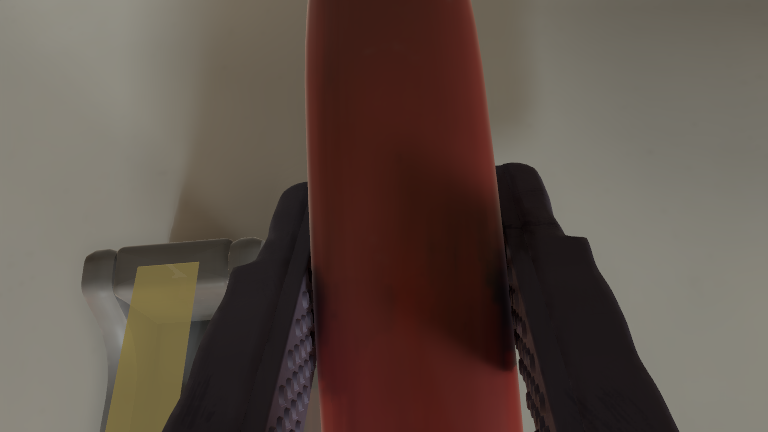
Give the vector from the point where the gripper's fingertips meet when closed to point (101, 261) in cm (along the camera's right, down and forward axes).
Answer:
(-9.3, 1.6, 5.1)

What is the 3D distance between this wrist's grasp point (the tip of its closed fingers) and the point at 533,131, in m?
0.132

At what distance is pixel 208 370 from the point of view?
0.343 feet

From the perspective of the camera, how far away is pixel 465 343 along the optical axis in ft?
0.394

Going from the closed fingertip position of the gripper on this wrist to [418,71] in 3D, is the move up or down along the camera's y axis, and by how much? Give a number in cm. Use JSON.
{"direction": "up", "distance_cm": 2.5}

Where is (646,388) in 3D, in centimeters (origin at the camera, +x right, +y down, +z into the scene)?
(3.3, 2.2, 9.1)

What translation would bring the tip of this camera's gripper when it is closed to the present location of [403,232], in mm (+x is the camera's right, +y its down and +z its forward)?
(-3, 5, -43)

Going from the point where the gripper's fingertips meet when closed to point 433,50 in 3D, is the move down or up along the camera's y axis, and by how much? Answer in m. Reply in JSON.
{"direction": "up", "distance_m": 0.029}

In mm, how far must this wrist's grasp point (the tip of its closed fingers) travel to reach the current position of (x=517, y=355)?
104

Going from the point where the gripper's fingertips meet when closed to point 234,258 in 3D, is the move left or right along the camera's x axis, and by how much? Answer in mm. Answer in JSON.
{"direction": "left", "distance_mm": 51}

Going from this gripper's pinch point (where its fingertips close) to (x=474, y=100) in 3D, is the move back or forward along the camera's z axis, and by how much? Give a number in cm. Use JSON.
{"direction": "back", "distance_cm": 3.3}

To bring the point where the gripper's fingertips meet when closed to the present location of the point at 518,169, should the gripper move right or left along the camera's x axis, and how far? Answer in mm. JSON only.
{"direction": "right", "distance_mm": 23}

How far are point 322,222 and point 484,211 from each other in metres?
0.029

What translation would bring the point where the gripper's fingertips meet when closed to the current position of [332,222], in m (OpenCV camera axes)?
(-0.016, 0.004, -0.040)

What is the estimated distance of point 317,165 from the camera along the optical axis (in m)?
0.133

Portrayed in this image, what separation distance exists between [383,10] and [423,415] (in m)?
0.078

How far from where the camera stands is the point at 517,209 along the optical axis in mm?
140

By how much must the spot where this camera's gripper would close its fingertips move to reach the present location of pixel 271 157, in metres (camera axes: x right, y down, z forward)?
(-0.052, -0.022, 0.125)

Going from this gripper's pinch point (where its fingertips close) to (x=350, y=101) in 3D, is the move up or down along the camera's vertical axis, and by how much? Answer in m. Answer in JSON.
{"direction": "up", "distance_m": 0.019}
